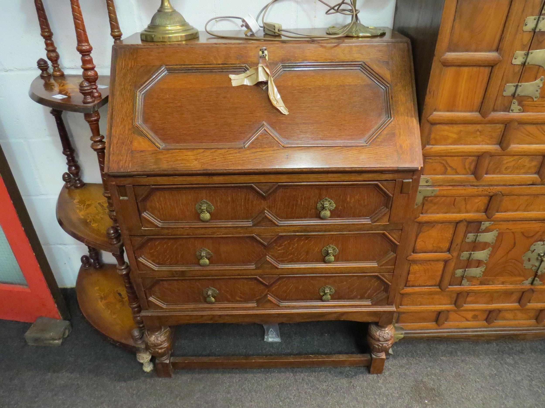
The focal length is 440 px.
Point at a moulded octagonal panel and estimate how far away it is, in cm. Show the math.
Pixel: (252, 112)
Endpoints: (137, 110), (389, 103)
Apparent span = √((389 - 137)² + (110 - 103)²) = 252 px
Real span ≈ 61.3 cm
Depth = focal length × real span / apparent span = 440 × 61.3 / 252 = 107.0 cm
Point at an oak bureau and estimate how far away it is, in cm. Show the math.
Pixel: (263, 187)
Endpoints: (219, 364), (301, 41)
Apparent span = √((301 - 219)² + (364 - 41)²) = 333 px
Real span ≈ 81.9 cm
Depth = focal length × real span / apparent span = 440 × 81.9 / 333 = 108.2 cm
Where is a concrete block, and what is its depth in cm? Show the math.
Pixel: (47, 332)
Endpoints: (24, 336), (71, 327)
Apparent span = √((71 - 24)² + (336 - 327)²) = 48 px
Real span ≈ 16.3 cm
Depth = focal length × real span / apparent span = 440 × 16.3 / 48 = 149.4 cm
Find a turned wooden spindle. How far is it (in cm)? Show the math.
Pixel: (98, 148)
Endpoints: (84, 80), (115, 226)
Apparent span = √((115 - 84)² + (226 - 80)²) = 149 px
Real span ≈ 36.1 cm
Depth = focal length × real span / apparent span = 440 × 36.1 / 149 = 106.6 cm
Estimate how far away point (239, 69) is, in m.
1.093
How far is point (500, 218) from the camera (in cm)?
122.5
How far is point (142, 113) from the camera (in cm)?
106.7
